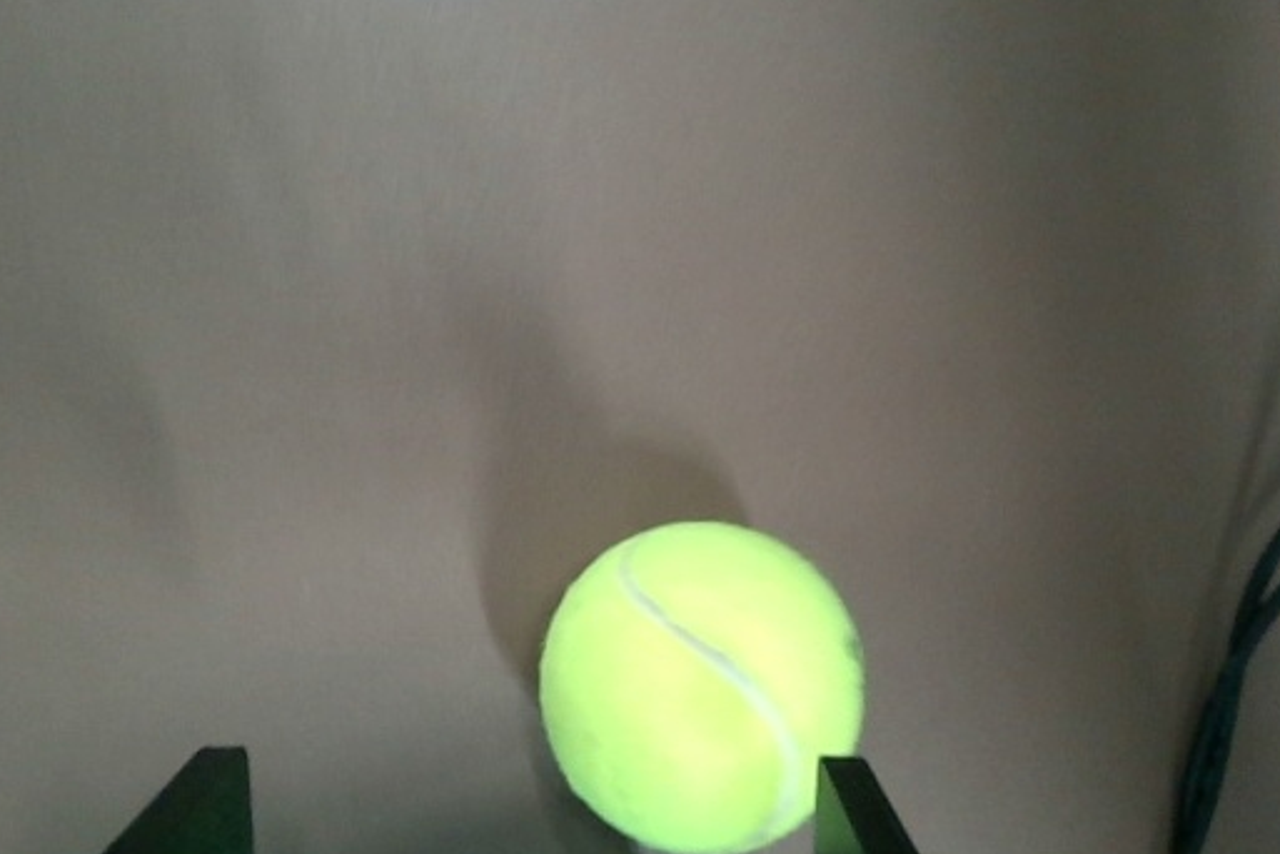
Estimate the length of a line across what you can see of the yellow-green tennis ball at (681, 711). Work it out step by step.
Real size ≈ 6.5 cm
Edges: (606, 821), (792, 552)
Apparent size = sqrt((792 - 606)^2 + (821 - 552)^2) = 327 px
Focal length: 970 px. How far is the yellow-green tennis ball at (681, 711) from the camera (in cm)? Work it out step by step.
Depth = focal length * real size / apparent size = 970 * 6.5 / 327 = 19.3 cm
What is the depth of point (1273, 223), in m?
0.264
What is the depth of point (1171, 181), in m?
0.255
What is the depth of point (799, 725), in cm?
17.9
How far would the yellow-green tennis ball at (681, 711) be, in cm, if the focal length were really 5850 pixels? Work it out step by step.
Depth = focal length * real size / apparent size = 5850 * 6.5 / 327 = 116.3 cm
